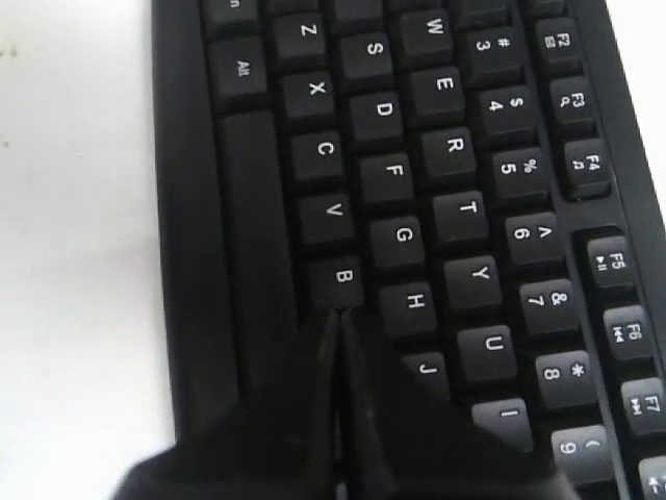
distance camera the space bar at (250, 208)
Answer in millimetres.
approximately 149 mm
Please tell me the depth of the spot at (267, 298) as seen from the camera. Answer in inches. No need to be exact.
approximately 6 in
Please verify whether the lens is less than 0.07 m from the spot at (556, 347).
no
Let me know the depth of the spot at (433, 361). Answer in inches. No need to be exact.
approximately 5 in
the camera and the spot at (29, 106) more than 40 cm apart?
no
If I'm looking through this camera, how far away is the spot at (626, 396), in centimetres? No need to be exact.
approximately 14 cm
